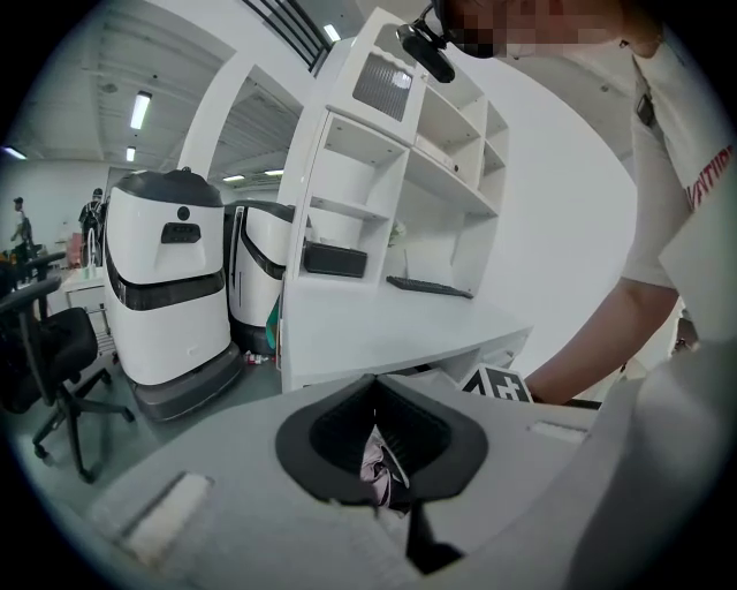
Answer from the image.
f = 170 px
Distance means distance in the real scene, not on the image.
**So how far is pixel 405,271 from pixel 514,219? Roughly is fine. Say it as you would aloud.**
sixty-seven centimetres

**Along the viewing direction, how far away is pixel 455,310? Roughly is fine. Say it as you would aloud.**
fifty-seven centimetres

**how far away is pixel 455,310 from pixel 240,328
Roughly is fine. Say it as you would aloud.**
one hundred thirty-one centimetres

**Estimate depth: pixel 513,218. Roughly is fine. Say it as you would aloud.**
seventy-four centimetres

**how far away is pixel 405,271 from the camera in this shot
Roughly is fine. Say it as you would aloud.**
eighty-nine centimetres

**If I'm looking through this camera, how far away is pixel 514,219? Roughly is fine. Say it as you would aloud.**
seventy-four centimetres

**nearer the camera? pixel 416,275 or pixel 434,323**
pixel 434,323

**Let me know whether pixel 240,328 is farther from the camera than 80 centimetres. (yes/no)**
yes

